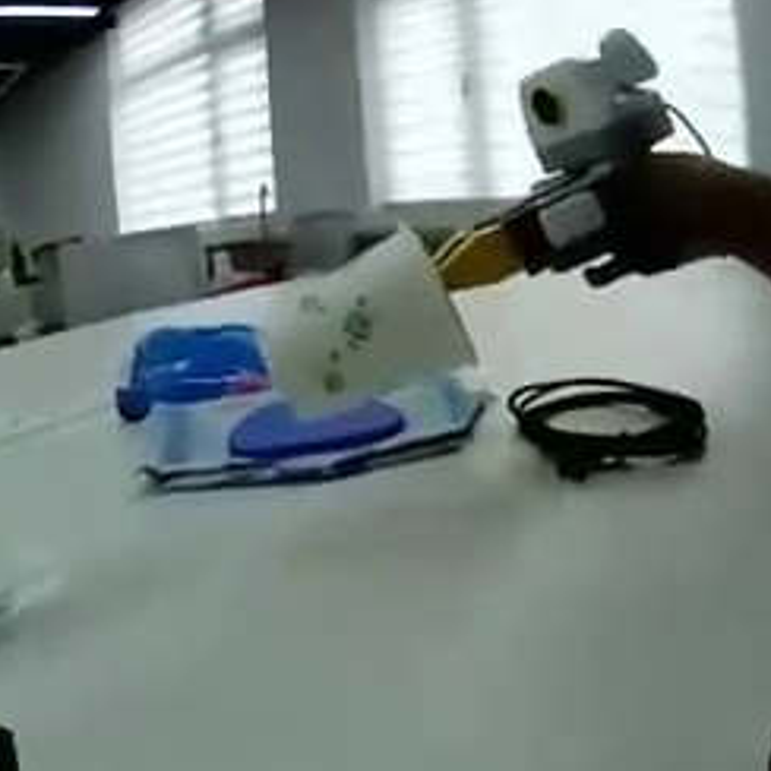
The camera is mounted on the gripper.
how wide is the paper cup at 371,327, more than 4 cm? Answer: Yes.
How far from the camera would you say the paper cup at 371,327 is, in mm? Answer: ~274 mm.
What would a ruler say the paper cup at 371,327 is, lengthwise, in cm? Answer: ~8.1 cm.
